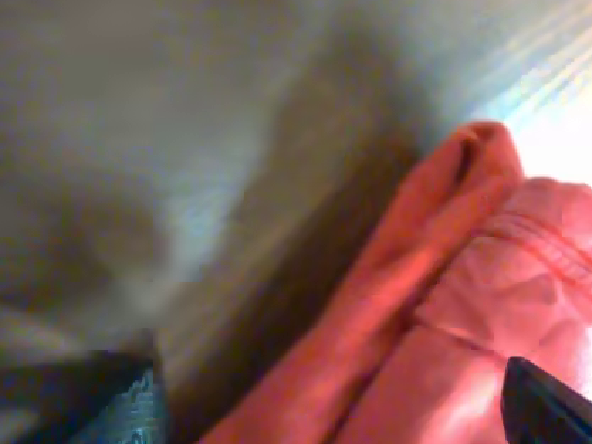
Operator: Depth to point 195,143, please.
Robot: 9.6 centimeters
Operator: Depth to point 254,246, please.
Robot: 11.1 centimeters
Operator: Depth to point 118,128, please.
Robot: 8.6 centimeters
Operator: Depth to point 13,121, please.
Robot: 7.6 centimeters
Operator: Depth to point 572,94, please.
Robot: 21.6 centimeters
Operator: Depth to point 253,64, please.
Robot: 10.0 centimeters
